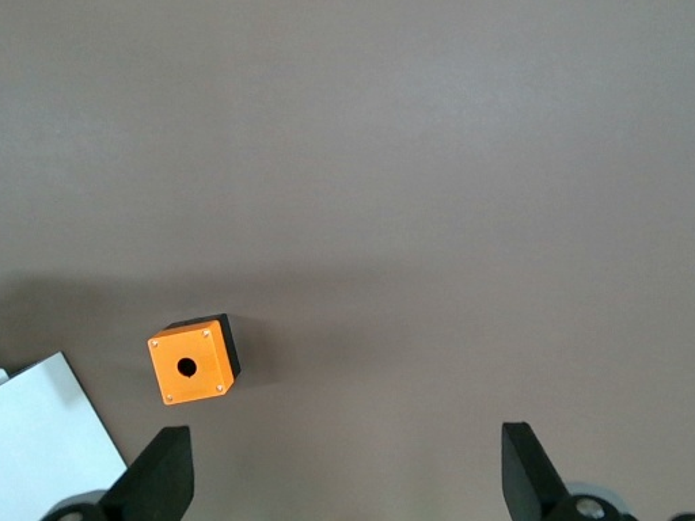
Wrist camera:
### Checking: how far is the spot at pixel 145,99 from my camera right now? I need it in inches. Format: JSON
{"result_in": 23.8}

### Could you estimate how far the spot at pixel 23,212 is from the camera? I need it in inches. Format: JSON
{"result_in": 25.1}

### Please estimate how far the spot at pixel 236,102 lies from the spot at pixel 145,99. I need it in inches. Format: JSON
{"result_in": 4.1}

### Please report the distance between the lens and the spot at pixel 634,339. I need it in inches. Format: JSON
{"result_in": 23.9}

